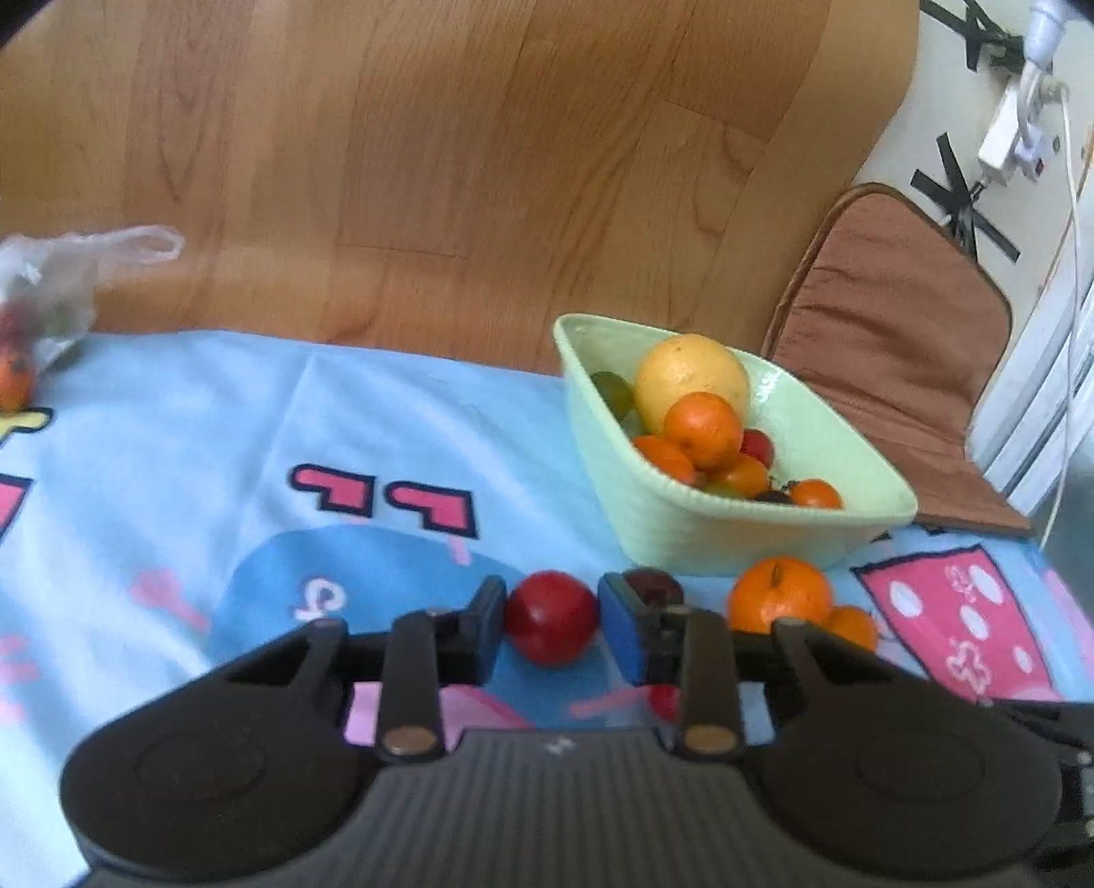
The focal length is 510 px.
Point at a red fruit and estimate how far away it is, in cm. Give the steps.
Location: (551, 619)
Edge pixels: (529, 661), (572, 576)
Size in the image = √((572 - 529)² + (661 - 576)²) = 95 px
Physical size ≈ 2.9 cm
Depth = focal length · physical size / size in the image = 510 · 2.9 / 95 = 15.6 cm
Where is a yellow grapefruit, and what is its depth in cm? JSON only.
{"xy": [691, 386], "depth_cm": 24.8}
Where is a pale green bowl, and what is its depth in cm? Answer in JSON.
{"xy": [718, 533], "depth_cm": 17.8}
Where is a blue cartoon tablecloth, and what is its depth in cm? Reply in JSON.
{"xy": [171, 492], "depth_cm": 16.0}
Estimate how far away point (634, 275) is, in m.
0.353
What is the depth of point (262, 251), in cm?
28.1
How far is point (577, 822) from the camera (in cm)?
4.3
